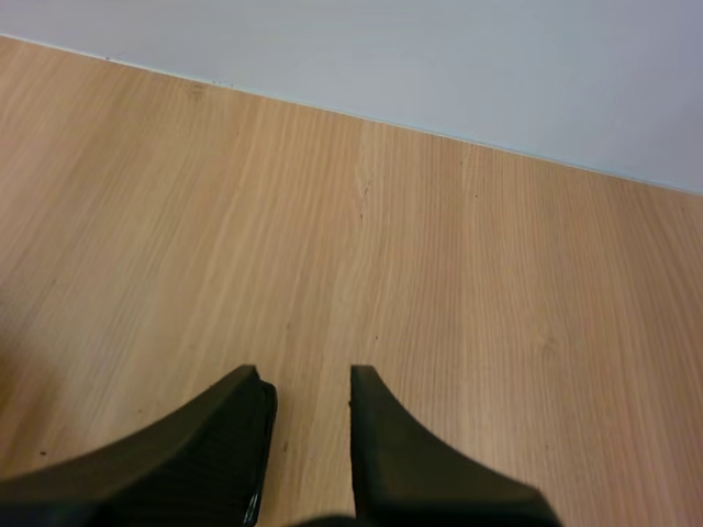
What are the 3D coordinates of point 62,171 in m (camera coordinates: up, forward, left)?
(0.063, 0.274, 0.190)

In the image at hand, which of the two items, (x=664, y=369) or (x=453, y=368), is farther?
(x=664, y=369)

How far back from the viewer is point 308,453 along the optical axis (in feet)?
0.717

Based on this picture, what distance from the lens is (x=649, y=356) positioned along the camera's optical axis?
0.281 meters

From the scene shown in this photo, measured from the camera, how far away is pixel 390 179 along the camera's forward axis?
317mm

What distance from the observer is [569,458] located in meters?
0.240

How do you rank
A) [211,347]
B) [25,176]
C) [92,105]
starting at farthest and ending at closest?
1. [92,105]
2. [25,176]
3. [211,347]

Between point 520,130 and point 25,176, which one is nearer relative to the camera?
point 25,176

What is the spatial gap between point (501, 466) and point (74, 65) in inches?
15.84

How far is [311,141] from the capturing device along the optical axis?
0.322 metres

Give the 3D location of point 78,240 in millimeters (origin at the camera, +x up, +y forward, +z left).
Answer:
(16, 253, 165)

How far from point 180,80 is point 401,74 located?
171mm

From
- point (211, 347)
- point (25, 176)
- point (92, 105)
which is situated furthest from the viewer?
point (92, 105)

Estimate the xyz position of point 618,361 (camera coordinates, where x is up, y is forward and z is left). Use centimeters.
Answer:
(-6.1, 27.5, -17.3)

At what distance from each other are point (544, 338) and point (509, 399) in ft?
0.166

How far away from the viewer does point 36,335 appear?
224 millimetres

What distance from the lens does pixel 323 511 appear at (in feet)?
0.682

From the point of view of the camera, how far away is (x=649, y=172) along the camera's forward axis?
353 mm

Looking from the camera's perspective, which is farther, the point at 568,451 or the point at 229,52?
the point at 229,52

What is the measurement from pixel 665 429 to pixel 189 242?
315mm

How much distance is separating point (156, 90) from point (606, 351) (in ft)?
1.218

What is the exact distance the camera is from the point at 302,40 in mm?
289

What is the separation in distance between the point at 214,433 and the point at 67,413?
0.174m
